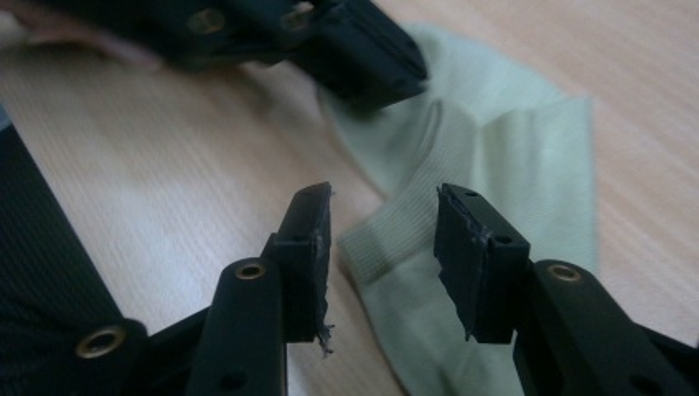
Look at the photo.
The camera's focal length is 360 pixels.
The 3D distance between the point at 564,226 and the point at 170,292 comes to 13.3 cm.
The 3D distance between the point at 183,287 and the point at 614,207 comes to 14.9 cm.
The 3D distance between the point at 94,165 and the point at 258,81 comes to 7.0 cm.
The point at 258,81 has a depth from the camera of 14.6 cm.
